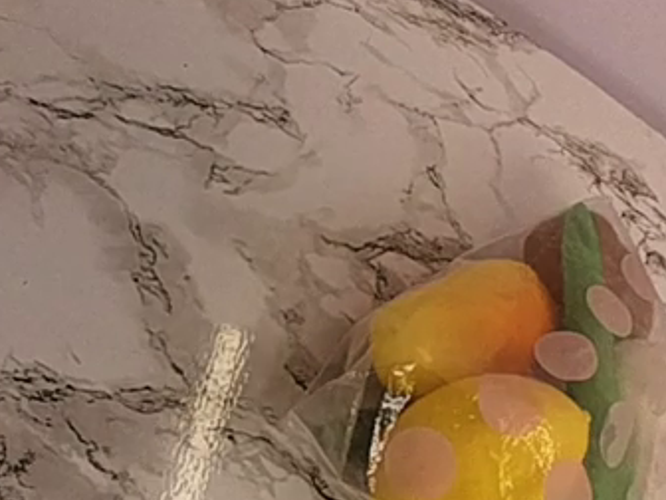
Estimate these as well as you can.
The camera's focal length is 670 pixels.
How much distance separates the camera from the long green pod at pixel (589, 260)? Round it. 30 centimeters, roughly.
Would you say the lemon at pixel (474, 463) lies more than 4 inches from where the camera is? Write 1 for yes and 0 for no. 1
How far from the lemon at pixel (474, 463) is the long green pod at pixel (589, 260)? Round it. roughly 13 centimeters
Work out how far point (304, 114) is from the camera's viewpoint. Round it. Looks like 33 centimeters.
